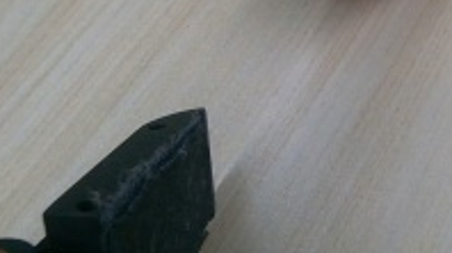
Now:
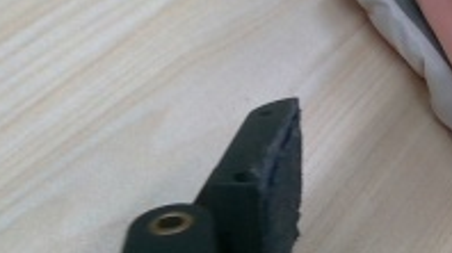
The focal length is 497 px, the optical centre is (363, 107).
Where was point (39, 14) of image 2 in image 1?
out of view
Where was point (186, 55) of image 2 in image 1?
out of view
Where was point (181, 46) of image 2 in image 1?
out of view
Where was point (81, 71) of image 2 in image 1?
out of view
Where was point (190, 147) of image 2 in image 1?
out of view
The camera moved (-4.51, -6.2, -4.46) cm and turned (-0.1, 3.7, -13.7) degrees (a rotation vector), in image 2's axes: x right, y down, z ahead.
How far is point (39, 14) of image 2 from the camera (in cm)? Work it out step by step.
In image 1: out of view, so can't triangulate
Depth ≈ 17.7 cm
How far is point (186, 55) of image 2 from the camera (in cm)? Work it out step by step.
In image 1: out of view, so can't triangulate
Depth ≈ 17.9 cm
